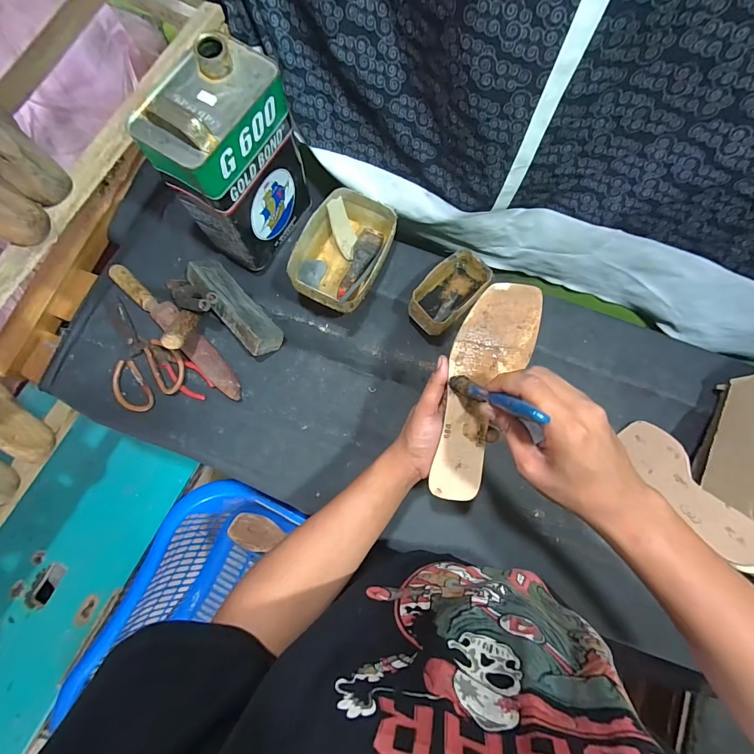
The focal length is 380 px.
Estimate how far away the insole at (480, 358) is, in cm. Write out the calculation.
Edges: (517, 283), (433, 495)
Physical size parallel to the image plane ≈ 25.5 cm
Apparent size = √((517 - 433)² + (495 - 283)²) = 228 px
Distance = focal length × physical size / apparent size = 380 × 25.5 / 228 = 42.5 cm
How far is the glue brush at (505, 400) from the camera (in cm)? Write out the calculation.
Edges: (448, 381), (549, 421)
Physical size parallel to the image plane ≈ 9.9 cm
Apparent size = √((549 - 448)² + (421 - 381)²) = 109 px
Distance = focal length × physical size / apparent size = 380 × 9.9 / 109 = 34.5 cm
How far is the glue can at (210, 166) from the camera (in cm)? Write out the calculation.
Edges: (165, 78), (302, 215)
Physical size parallel to the image plane ≈ 27.3 cm
Apparent size = √((302 - 165)² + (215 - 78)²) = 194 px
Distance = focal length × physical size / apparent size = 380 × 27.3 / 194 = 53.5 cm
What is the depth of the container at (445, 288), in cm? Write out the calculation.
Edges: (478, 257), (417, 325)
Physical size parallel to the image plane ≈ 14.6 cm
Apparent size = √((478 - 417)² + (325 - 257)²) = 91 px
Distance = focal length × physical size / apparent size = 380 × 14.6 / 91 = 61.0 cm
